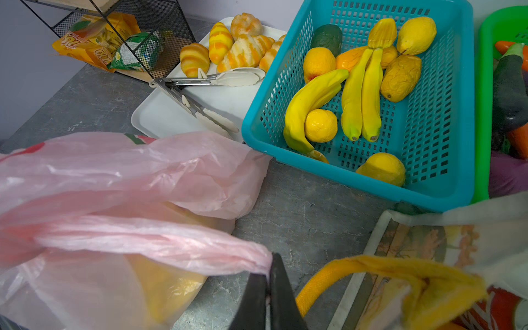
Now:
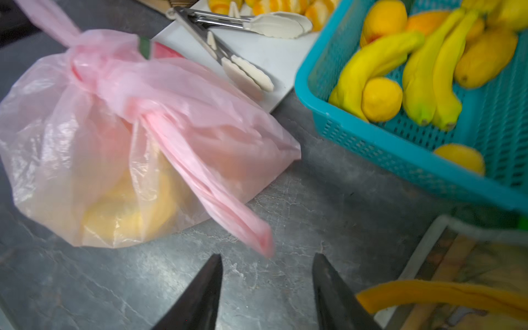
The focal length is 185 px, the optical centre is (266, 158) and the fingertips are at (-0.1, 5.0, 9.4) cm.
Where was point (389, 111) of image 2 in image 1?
[328, 133]
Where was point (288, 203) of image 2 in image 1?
[260, 222]
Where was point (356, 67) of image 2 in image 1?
[295, 105]
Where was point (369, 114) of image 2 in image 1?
[314, 139]
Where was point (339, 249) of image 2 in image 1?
[305, 254]
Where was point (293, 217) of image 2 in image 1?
[265, 233]
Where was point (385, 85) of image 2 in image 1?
[320, 115]
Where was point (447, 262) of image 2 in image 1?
[393, 249]
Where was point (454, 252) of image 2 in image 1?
[397, 240]
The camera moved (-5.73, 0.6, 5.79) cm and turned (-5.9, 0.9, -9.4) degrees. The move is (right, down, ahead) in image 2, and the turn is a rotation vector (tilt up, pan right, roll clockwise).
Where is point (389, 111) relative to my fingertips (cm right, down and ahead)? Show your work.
Match in image 1: (328, 133)
Lens distortion: small
Corrected for the turn = (328, 133) rotated by (5.9, -0.9, 9.4) degrees = (331, 124)
Disparity in x = 331 − 389 = -58 px
Pixels from centre = 331 − 266 = 65 px
Depth = (focal length × move right − pixels from centre × move ahead) ÷ disparity = (185 × (-5.73) − 65 × 5.79) ÷ (-58) = (-1060.05 − 376.35) ÷ (-58) = -1436.4 ÷ (-58) = 24.8 cm
Right of the camera ≈ 16.4 cm
Down from the camera ≈ -5.9 cm
From the fingertips = (right, down, depth) − fingertips = (16.4, -5.9, 24.8) − (-0.1, 5.0, 9.4) = (16.5, -10.9, 15.4) cm
Between the fingers? no
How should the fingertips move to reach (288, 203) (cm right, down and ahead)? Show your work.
Match in image 1: (260, 222)
Lens distortion: small
Corrected for the turn = (260, 222) rotated by (5.9, -0.9, 9.4) degrees = (249, 199)
Disparity in x = 249 − 288 = -39 px
Pixels from centre = 249 − 266 = -17 px
Depth = (focal length × move right − pixels from centre × move ahead) ÷ disparity = (185 × (-5.73) − (-17) × 5.79) ÷ (-39) = (-1060.05 − (-98.43)) ÷ (-39) = -961.62 ÷ (-39) = 24.7 cm
Right of the camera ≈ 2.9 cm
Down from the camera ≈ 5.5 cm
From the fingertips = (right, down, depth) − fingertips = (2.9, 5.5, 24.7) − (-0.1, 5.0, 9.4) = (3.0, 0.5, 15.3) cm
Between the fingers? no
